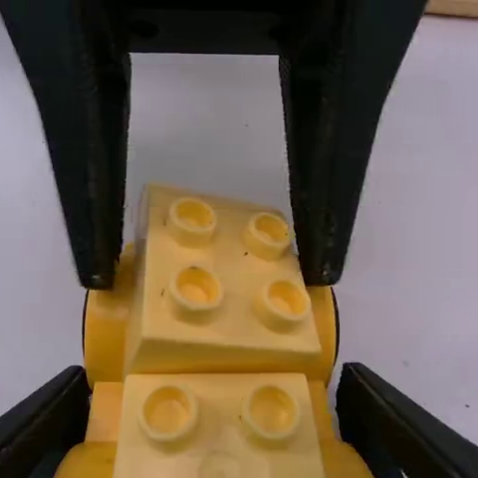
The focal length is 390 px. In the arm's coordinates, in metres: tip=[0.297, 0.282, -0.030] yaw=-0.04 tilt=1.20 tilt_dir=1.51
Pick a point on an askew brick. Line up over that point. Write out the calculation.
Askew brick: pixel (222, 284)
Going straight down, the gripper lands at: (216, 386)
Gap right in the image: about -0.001 m
Gap up in the image: about 0.003 m
Image right, in the arm's axes = (cos(yaw), sin(yaw)) = (cos(-0.04), sin(-0.04)) = (0.999, -0.040)
Image up, in the arm's axes = (-sin(yaw), cos(yaw)) = (0.040, 0.999)
Move = gap right * image right + gap up * image up = -0.001 * (0.999, -0.040) + 0.003 * (0.040, 0.999) = (-0.001, 0.003) m
New position = tip + move = (0.297, 0.282) + (-0.001, 0.003) = (0.296, 0.285) m
Length of the move = sqrt((-0.001)^2 + 0.003^2) = 0.003 m
Lined up already (within 0.02 m)? 0.003 < 0.02, so yes
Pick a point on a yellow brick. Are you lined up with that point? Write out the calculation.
Yellow brick: pixel (217, 427)
Going straight down, the gripper lands at: (216, 386)
Gap right in the image: about -0.001 m
Gap up in the image: about -0.018 m
Image right, in the arm's axes = (cos(yaw), sin(yaw)) = (cos(-0.04), sin(-0.04)) = (0.999, -0.040)
Image up, in the arm's axes = (-sin(yaw), cos(yaw)) = (0.040, 0.999)
Move = gap right * image right + gap up * image up = -0.001 * (0.999, -0.040) + (-0.018) * (0.040, 0.999) = (-0.002, -0.018) m
New position = tip + move = (0.297, 0.282) + (-0.002, -0.018) = (0.295, 0.264) m
Length of the move = sqrt((-0.002)^2 + (-0.018)^2) = 0.018 m
Lined up (within 0.02 m)? 0.018 < 0.02, so yes
